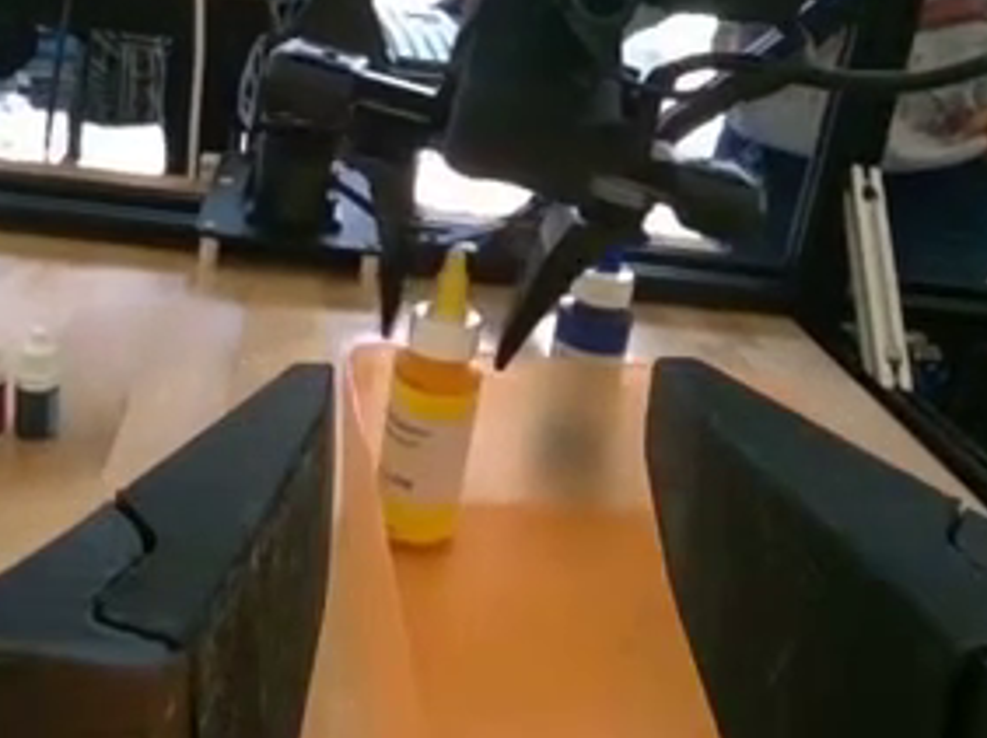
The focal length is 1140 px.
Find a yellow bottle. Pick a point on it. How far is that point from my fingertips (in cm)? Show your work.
Where the fingertips would meet: pixel (469, 414), depth: about 11.0 cm
Yellow bottle: pixel (435, 365), depth: about 43.0 cm
Ahead = object depth - fingertip depth = 43.0 - 11.0 = 32.0 cm
Right of the fingertips: about 1.7 cm
Down from the fingertips: about 3.8 cm
Distance = sqrt(ahead^2 + right^2 + down^2) = sqrt(32.0^2 + 1.7^2 + 3.8^2) = 32.3 cm
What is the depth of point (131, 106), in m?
1.145
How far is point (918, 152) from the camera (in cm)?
135.1
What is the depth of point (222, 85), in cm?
109.5
